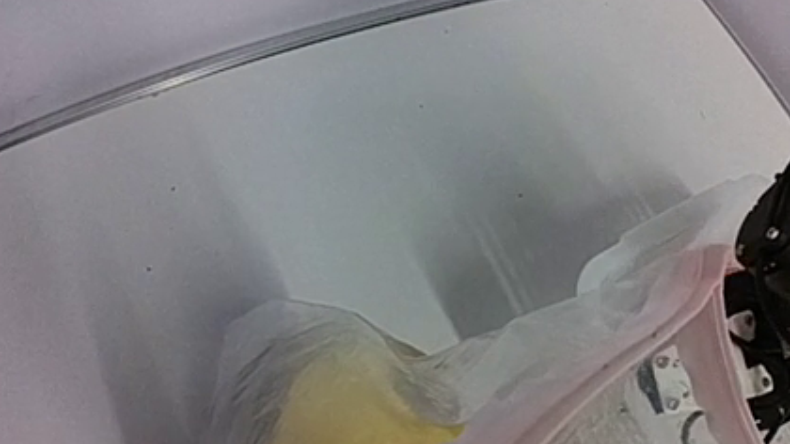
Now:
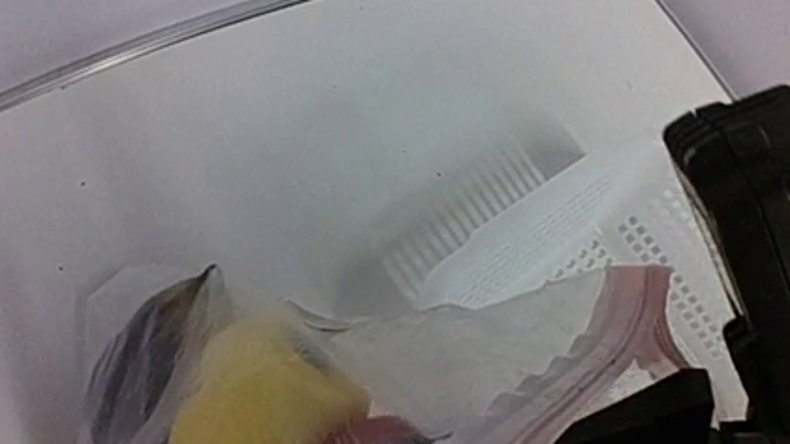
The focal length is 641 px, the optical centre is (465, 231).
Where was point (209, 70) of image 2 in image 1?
[298, 88]
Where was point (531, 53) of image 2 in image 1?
[608, 81]
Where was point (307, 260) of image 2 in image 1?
[392, 275]
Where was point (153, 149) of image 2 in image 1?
[243, 162]
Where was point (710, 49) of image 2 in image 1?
[779, 81]
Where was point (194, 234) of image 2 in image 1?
[283, 246]
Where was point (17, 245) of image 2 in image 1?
[106, 249]
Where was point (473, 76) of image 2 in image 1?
[553, 102]
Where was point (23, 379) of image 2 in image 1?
[108, 378]
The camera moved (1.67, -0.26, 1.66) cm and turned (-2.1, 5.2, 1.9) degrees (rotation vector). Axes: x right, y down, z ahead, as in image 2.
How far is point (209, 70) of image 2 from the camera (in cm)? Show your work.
Match in image 1: (298, 88)
Lens distortion: too large to triangulate
Estimated depth ≈ 47.3 cm
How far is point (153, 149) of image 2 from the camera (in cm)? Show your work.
Match in image 1: (243, 162)
Lens distortion: too large to triangulate
Estimated depth ≈ 43.2 cm
